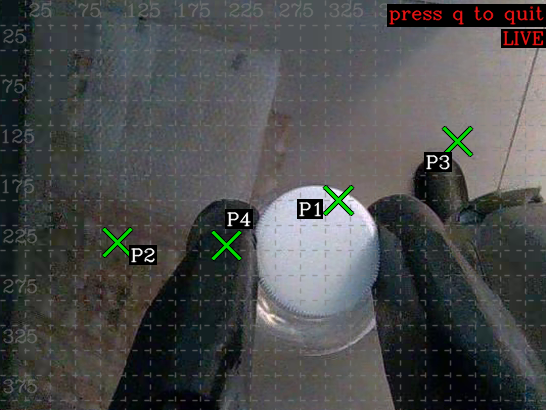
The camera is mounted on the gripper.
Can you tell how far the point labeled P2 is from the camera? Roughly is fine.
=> roughly 70 cm
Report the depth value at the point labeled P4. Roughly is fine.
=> roughly 8 cm
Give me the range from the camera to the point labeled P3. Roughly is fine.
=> roughly 58 cm
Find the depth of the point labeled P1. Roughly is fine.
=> roughly 9 cm
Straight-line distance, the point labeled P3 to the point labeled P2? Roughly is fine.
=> roughly 55 cm
